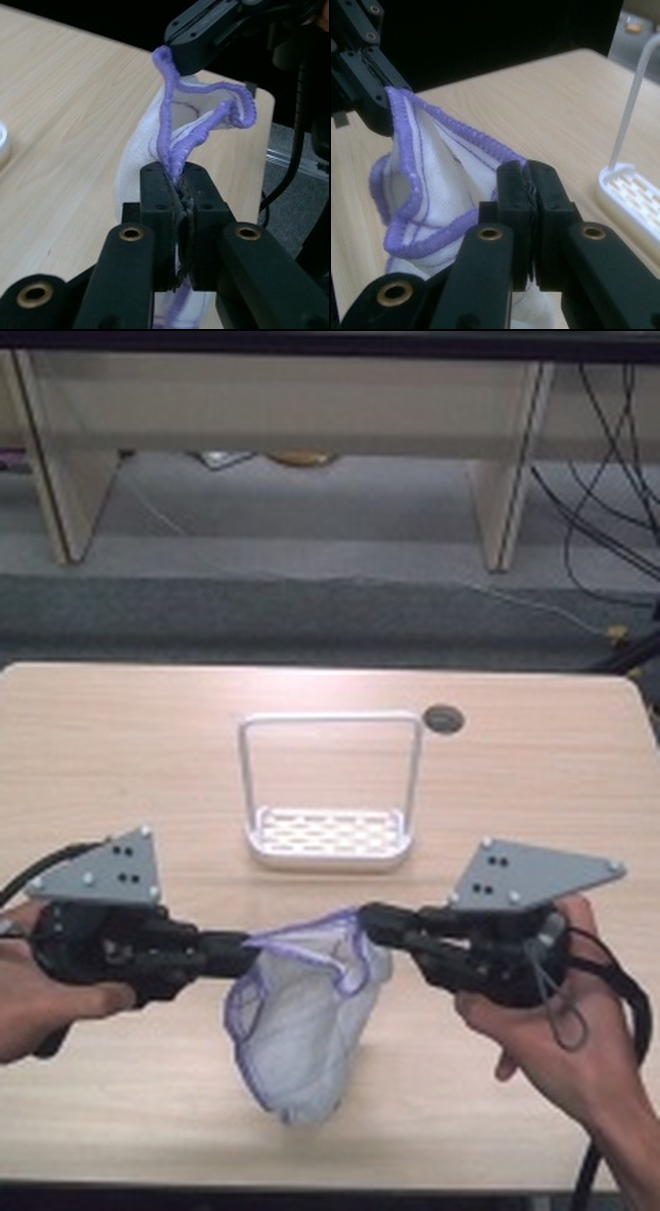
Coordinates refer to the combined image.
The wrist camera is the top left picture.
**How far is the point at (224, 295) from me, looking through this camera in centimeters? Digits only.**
7.2

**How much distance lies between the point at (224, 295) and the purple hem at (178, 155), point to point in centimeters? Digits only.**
5.6

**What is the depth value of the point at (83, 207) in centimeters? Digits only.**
31.7

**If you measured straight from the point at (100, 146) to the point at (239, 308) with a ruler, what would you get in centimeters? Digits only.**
33.3

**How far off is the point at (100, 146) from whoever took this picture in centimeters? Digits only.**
37.9

